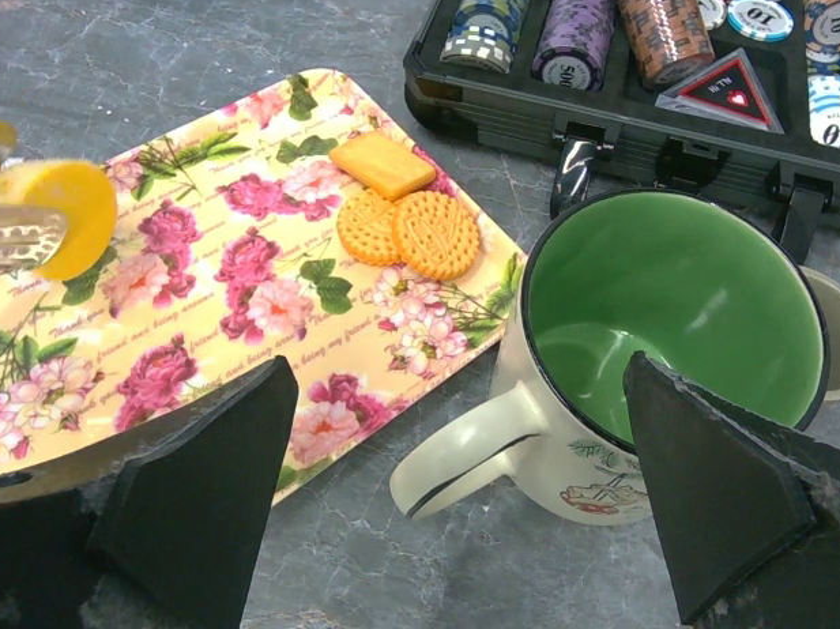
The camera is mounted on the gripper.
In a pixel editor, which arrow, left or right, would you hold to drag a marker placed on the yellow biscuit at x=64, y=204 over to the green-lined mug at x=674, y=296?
Right.
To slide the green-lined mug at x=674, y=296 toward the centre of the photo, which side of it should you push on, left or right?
Right.
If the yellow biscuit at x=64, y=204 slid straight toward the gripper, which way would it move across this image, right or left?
Right.
